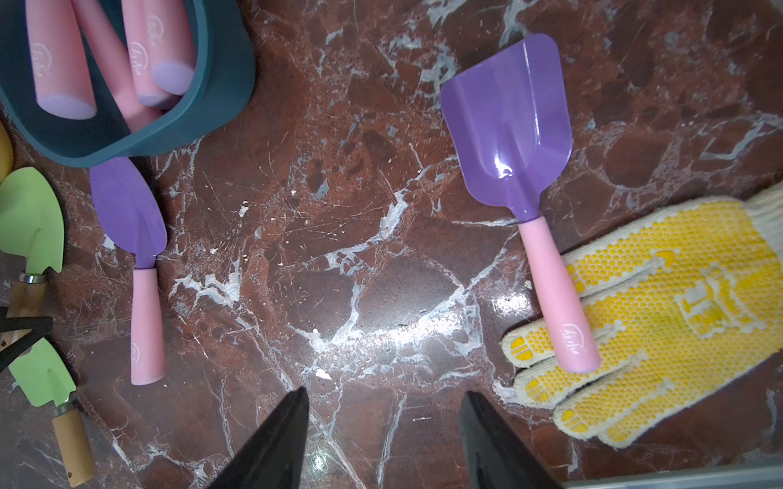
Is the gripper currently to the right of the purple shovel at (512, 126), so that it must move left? Nope
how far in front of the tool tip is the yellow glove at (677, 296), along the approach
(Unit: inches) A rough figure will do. 3 in
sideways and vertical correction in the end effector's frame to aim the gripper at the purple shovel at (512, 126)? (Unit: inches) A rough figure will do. Right by 3 in, up by 3 in
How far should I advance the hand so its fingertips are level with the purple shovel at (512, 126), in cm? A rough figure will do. 13 cm
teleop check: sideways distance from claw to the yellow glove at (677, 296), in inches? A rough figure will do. Right by 8 in
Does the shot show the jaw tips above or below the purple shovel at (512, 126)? Below
